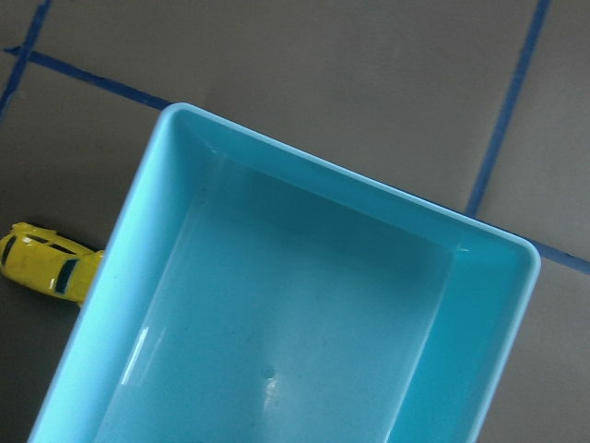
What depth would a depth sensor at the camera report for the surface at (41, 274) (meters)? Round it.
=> 0.32 m
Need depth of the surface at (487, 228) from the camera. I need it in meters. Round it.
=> 0.26 m
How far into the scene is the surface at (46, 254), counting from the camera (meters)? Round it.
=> 0.33 m
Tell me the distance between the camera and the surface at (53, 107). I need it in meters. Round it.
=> 0.37 m
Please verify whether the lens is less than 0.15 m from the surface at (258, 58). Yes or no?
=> no
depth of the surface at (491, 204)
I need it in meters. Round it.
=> 0.37 m
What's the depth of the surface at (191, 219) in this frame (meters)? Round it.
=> 0.36 m
